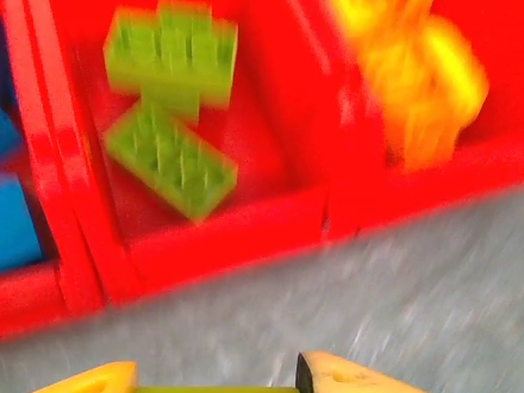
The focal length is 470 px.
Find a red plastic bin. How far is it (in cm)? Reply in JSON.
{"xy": [284, 131], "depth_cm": 25.8}
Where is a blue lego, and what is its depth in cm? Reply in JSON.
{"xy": [0, 241], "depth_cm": 20.8}
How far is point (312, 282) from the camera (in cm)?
24.6
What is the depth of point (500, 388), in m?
0.233
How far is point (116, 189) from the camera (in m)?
0.251
